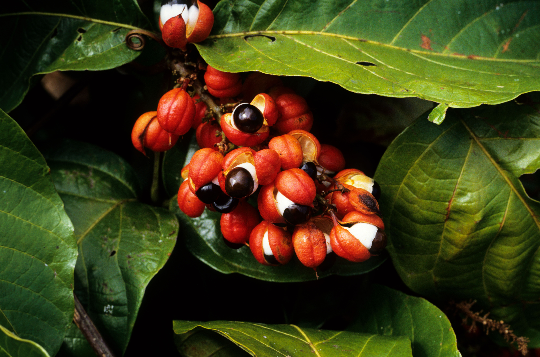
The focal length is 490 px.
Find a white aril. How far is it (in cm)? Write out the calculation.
Position in the image: (363, 233)
Endpoints: (343, 227), (373, 239)
Size in the image = sqrt((373 - 343)^2 + (239 - 227)^2) = 32 px
Actual size ≈ 1.2 cm
Distance from the camera = focal length * actual size / size in the image = 490 * 1.2 / 32 = 18.4 cm
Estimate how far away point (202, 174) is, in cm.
18.1
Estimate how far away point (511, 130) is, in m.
0.210
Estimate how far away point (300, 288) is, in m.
0.263
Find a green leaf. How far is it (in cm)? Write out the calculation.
Position in the image: (244, 259)
Endpoints: (182, 236), (373, 268)
Size in the image = sqrt((373 - 182)^2 + (268 - 236)^2) = 194 px
Actual size ≈ 9.2 cm
Distance from the camera = focal length * actual size / size in the image = 490 * 9.2 / 194 = 23.2 cm
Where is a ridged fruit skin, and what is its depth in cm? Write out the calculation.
Position in the image: (151, 134)
Endpoints: (134, 124), (171, 147)
Size in the image = sqrt((171 - 134)^2 + (147 - 124)^2) = 44 px
Actual size ≈ 1.9 cm
Distance from the camera = focal length * actual size / size in the image = 490 * 1.9 / 44 = 21.2 cm
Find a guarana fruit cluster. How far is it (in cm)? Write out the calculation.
Position in the image: (265, 170)
Endpoints: (166, 93), (376, 254)
Size in the image = sqrt((376 - 166)^2 + (254 - 93)^2) = 265 px
Actual size ≈ 10.3 cm
Distance from the camera = focal length * actual size / size in the image = 490 * 10.3 / 265 = 19.0 cm
